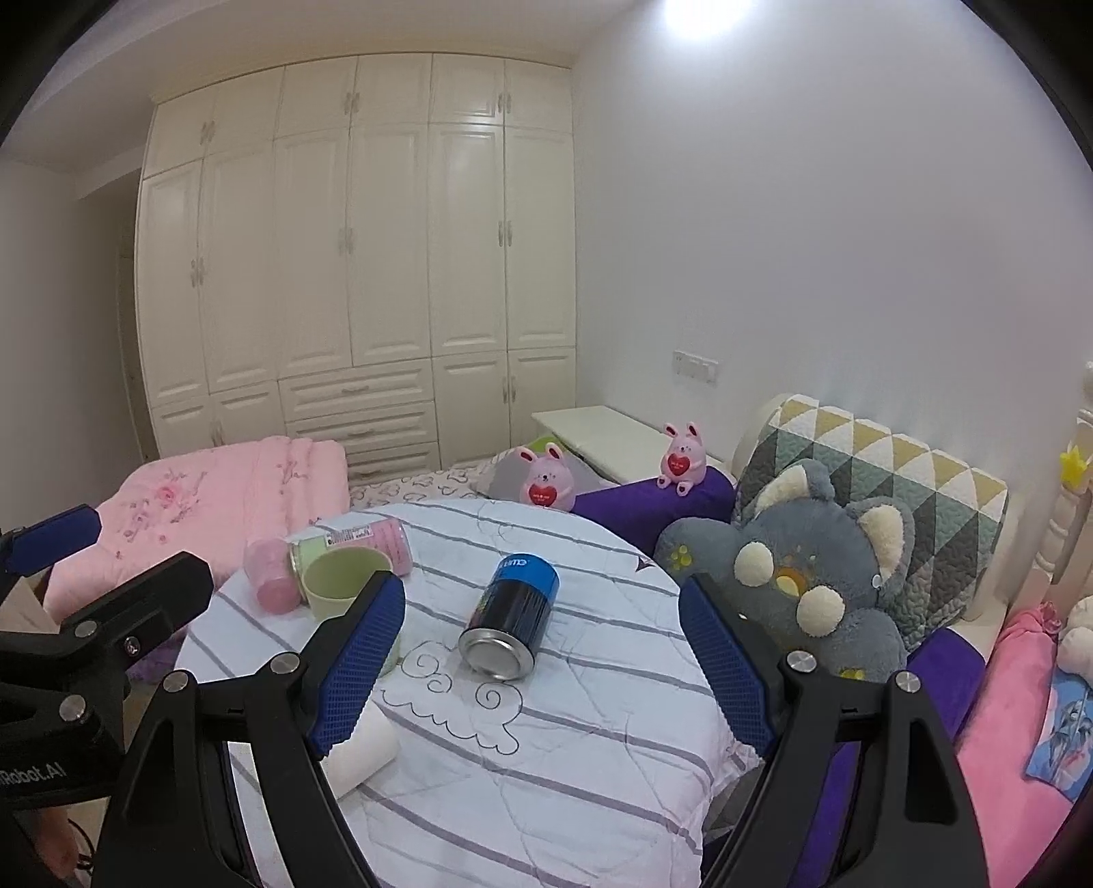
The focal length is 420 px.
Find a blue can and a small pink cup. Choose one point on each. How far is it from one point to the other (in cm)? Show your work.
Blue can: at (499, 643), depth: about 30.5 cm
Small pink cup: at (267, 568), depth: about 37.3 cm
Difference in the image plane: about 26.0 cm
Depth difference = 37.3 - 30.5 = 6.8 cm
Straight-line distance = sqrt(difference in the image plane^2 + depth difference^2) = sqrt(26.0^2 + 6.8^2) = 26.9 cm
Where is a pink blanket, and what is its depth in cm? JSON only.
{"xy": [203, 504], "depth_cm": 91.2}
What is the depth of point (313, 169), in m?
1.415
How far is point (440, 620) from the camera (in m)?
0.394
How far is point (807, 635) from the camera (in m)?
0.597
